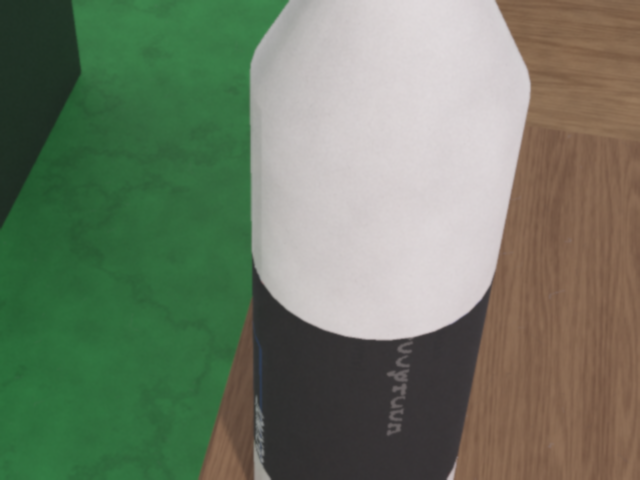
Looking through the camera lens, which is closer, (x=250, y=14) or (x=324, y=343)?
(x=324, y=343)

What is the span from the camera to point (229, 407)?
22.73 inches

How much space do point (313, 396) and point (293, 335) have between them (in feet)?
0.10

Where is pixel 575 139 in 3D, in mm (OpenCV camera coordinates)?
(151, -59, 720)

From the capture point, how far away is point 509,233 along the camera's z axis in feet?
2.18

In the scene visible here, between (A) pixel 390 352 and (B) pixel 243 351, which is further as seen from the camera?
(B) pixel 243 351

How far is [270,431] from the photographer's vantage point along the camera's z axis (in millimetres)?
480

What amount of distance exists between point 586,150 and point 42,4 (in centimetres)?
136.1

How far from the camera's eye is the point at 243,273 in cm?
182.9

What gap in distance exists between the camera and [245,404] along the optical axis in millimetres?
579

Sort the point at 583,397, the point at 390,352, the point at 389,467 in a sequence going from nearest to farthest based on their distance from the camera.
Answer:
the point at 390,352, the point at 389,467, the point at 583,397

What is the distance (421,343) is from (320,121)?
9.8 centimetres

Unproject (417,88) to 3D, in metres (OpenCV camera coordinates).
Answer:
(0.028, -0.043, 0.346)

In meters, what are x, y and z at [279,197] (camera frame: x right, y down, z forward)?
(-0.013, -0.013, 0.384)

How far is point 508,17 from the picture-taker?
59.89 inches

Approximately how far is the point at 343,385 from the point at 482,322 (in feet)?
0.18

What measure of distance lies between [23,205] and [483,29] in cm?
164.2

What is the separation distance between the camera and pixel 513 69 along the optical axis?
0.37 meters

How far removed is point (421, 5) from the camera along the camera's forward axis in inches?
13.35

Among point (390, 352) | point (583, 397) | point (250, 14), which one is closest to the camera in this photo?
point (390, 352)

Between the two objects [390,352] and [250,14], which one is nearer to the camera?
[390,352]

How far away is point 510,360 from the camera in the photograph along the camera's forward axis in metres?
0.60

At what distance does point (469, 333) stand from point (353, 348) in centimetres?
4.5
